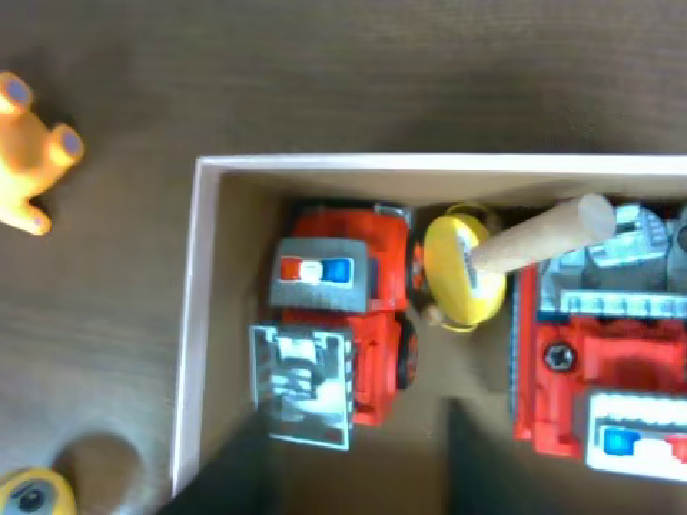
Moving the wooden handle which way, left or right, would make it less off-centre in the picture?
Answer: left
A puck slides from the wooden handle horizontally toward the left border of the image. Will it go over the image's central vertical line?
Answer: yes
